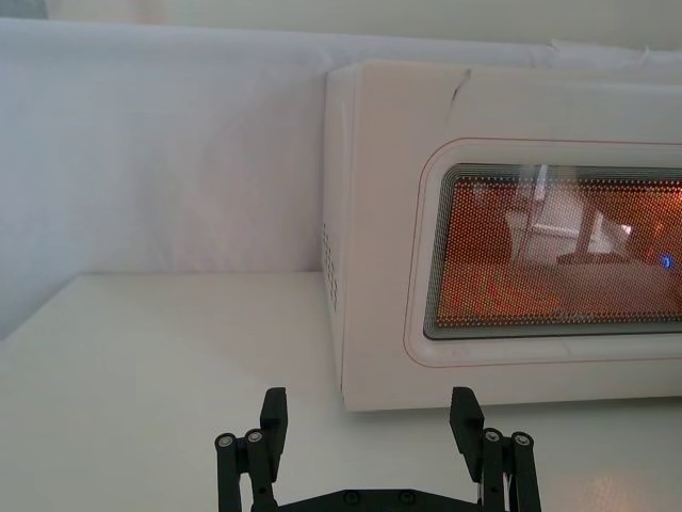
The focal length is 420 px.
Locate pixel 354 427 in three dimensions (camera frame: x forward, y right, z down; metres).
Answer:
(0.336, 0.007, 0.136)

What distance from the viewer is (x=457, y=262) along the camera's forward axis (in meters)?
0.283

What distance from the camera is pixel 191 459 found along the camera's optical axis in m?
0.299

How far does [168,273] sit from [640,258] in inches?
20.13

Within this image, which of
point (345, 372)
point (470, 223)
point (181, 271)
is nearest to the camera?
point (470, 223)

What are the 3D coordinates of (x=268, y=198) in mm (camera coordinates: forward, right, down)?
(535, -97, -73)

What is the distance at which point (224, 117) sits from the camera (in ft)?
1.615

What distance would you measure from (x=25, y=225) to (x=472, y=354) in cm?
53.5

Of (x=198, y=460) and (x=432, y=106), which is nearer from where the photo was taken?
(x=432, y=106)

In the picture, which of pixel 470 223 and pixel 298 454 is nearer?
pixel 470 223

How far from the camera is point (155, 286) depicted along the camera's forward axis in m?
0.517

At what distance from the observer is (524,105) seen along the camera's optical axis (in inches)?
9.37

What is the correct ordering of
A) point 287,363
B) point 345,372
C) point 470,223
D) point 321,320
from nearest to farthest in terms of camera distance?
1. point 470,223
2. point 345,372
3. point 287,363
4. point 321,320

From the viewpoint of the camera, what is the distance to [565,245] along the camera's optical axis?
292 millimetres

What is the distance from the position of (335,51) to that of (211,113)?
0.520 feet

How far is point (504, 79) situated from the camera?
0.231 metres

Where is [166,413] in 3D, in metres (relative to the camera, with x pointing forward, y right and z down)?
(0.335, -0.142, 0.125)

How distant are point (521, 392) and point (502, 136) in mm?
192

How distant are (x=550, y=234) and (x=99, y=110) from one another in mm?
483

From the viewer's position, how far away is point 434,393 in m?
0.310

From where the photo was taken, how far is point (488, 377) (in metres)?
0.309

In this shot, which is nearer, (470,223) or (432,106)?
(432,106)

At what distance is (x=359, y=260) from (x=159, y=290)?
33.6cm
